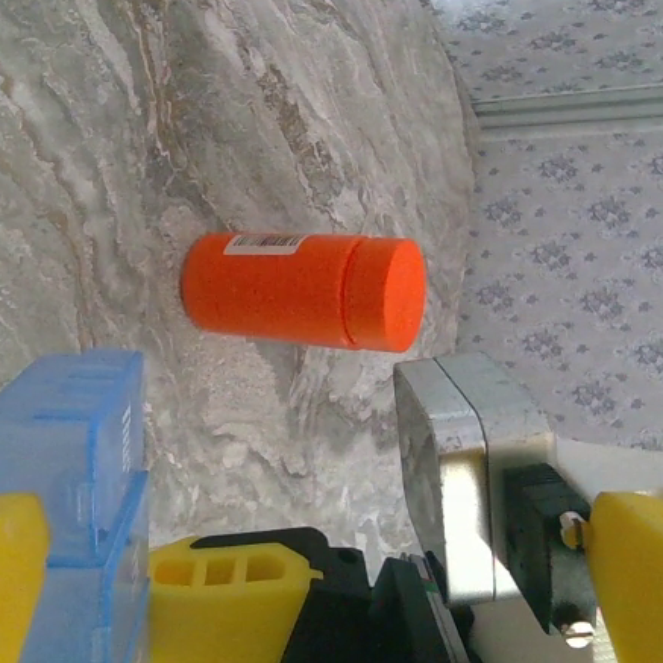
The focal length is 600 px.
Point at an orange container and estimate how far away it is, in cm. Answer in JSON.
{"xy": [351, 293], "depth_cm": 25.0}
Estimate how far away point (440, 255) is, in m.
0.667
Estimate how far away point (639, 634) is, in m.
0.077
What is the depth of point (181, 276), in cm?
29.6
